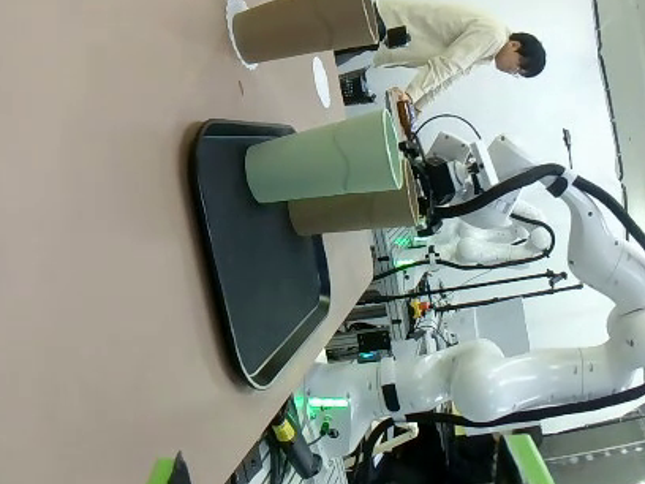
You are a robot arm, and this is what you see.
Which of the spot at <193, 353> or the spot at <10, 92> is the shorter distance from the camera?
spot at <10, 92>
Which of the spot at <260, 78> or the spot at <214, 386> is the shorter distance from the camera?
spot at <214, 386>
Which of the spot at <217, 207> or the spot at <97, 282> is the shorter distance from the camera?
spot at <97, 282>
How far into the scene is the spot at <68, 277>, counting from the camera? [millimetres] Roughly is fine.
318
